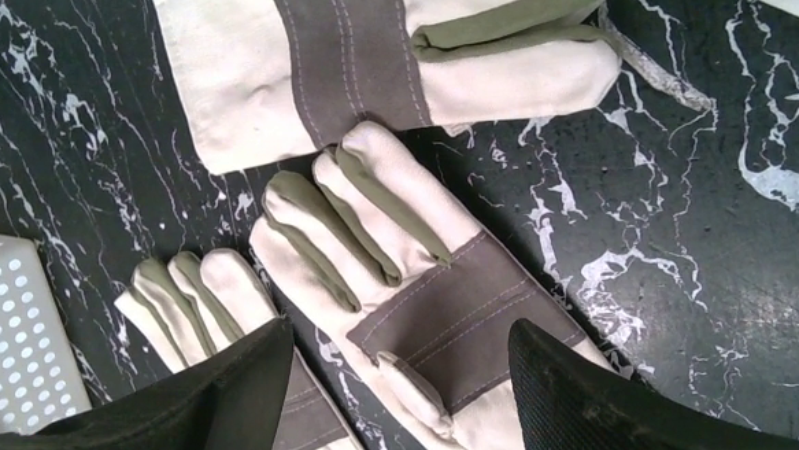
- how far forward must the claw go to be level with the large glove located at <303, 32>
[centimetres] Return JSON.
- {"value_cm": 17.9}
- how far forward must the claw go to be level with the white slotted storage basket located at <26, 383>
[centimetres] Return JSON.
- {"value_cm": 12.9}
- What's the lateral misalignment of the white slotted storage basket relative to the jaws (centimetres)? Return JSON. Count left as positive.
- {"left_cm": 32.2}
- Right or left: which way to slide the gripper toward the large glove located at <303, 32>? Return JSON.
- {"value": "left"}
